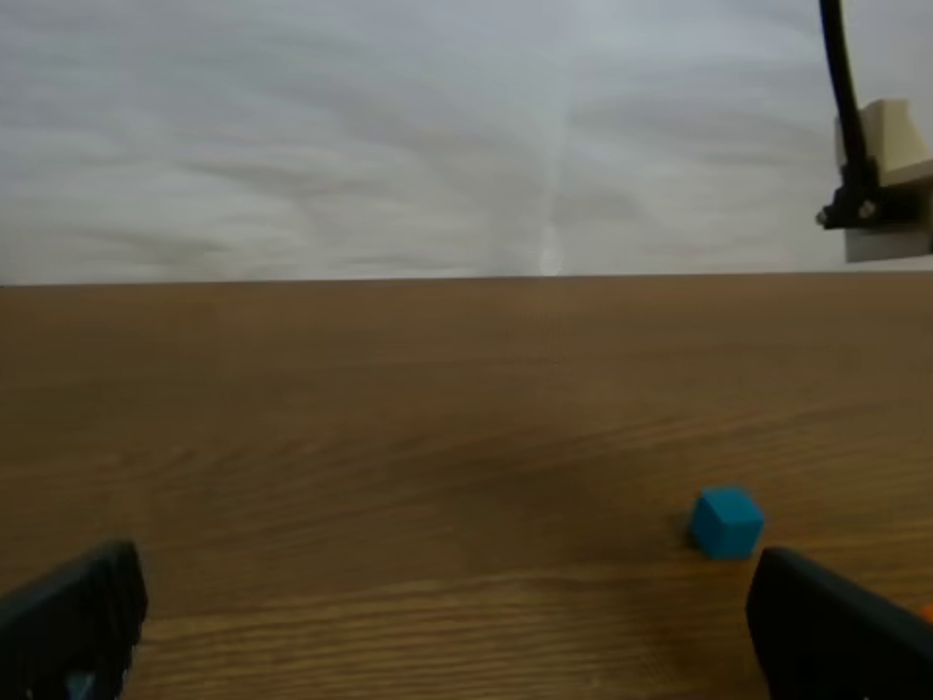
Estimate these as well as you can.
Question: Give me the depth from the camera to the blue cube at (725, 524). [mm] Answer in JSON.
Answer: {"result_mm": 331}

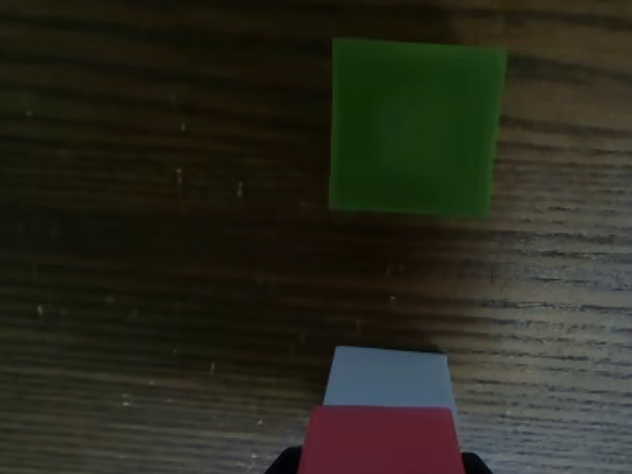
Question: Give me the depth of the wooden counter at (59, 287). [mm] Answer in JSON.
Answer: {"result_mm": 120}

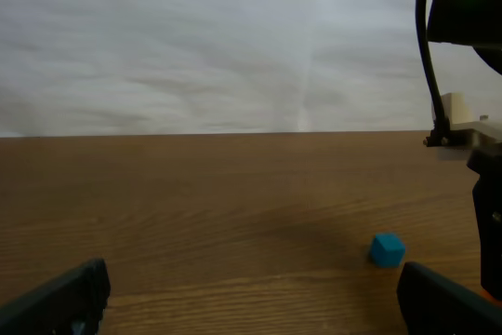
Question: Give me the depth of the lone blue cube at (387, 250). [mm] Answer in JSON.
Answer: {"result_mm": 332}

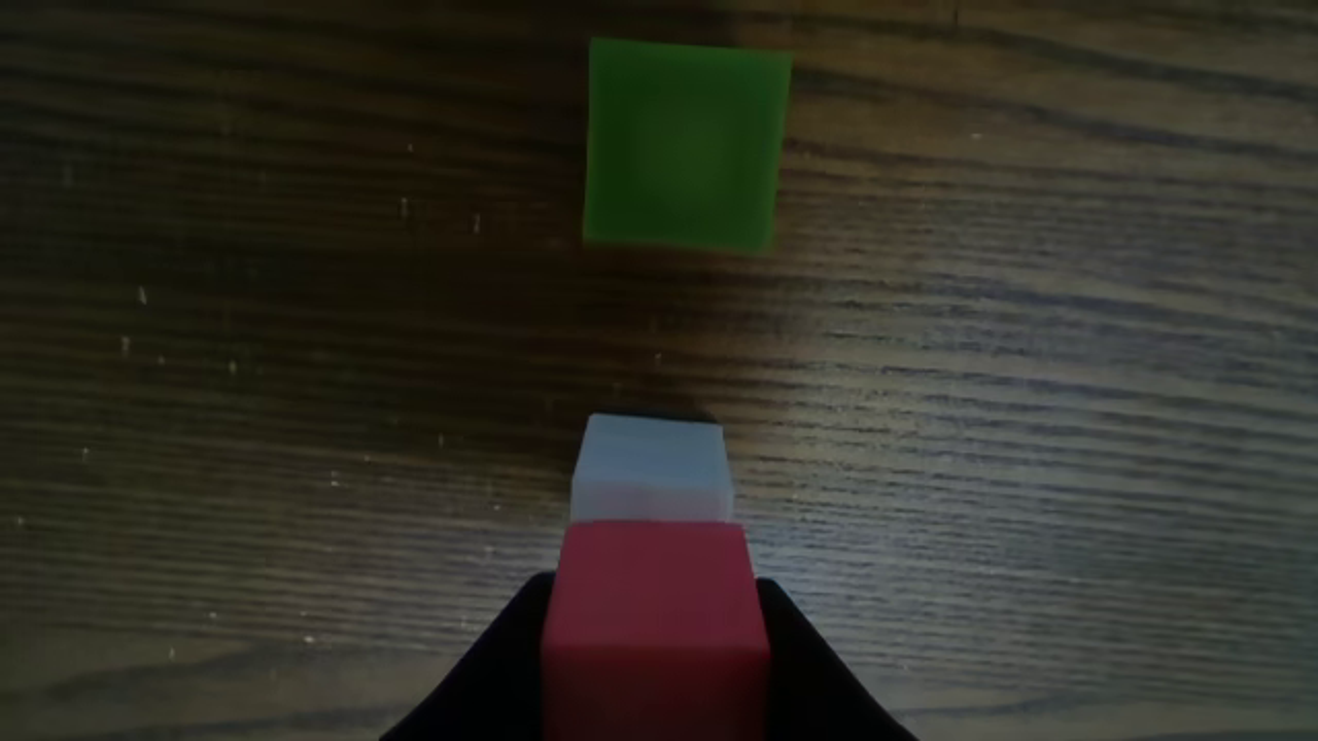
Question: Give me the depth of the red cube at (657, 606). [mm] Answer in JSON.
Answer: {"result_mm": 81}

